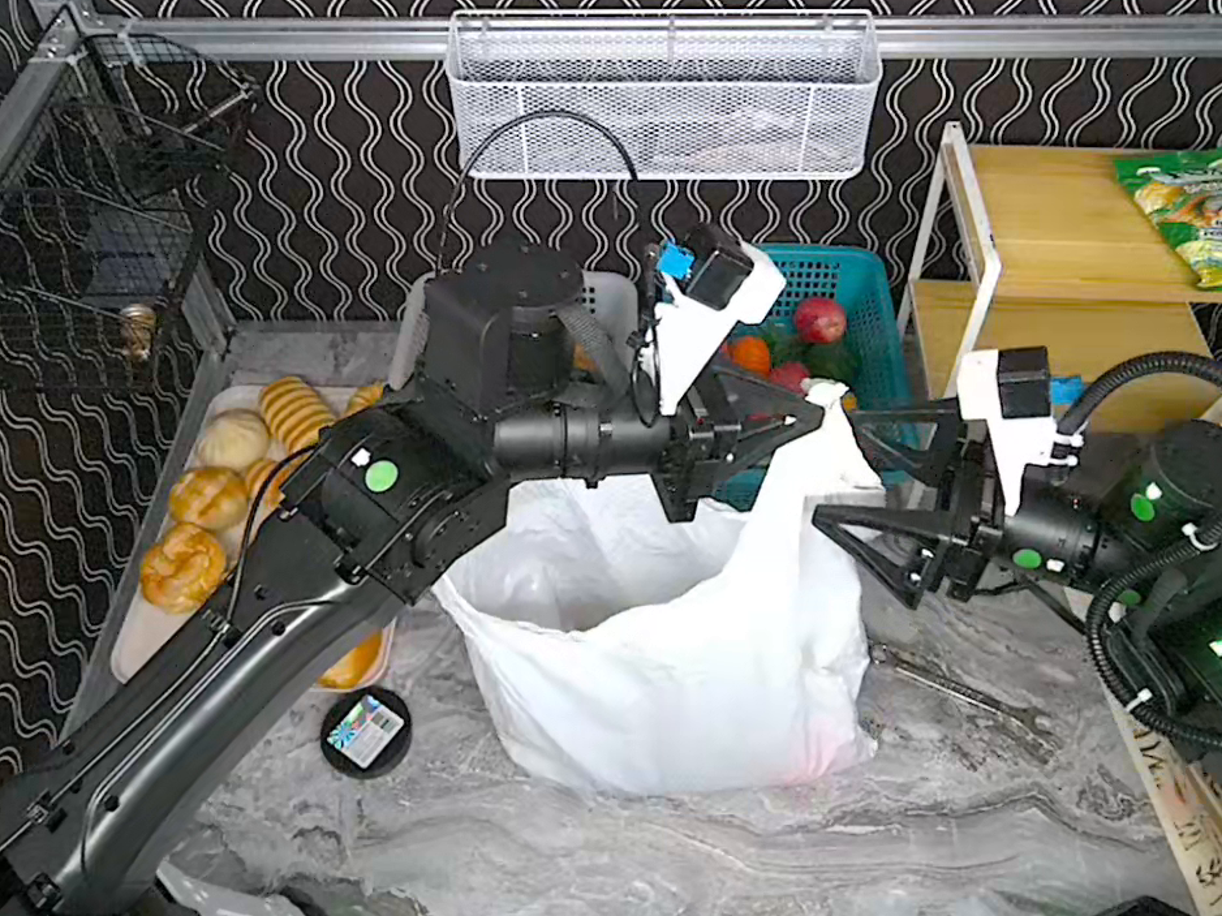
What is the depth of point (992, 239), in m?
0.801
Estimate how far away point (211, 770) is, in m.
0.427
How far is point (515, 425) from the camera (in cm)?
48.9
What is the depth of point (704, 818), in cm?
85.8
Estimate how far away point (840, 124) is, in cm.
89.2
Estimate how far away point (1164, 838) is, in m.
0.846
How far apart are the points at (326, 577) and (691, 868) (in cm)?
54.5
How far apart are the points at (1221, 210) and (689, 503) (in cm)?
59.5
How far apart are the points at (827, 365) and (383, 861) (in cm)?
69.6
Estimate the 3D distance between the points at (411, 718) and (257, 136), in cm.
64.7
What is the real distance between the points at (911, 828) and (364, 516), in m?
0.634
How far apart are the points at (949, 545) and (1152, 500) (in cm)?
10.4
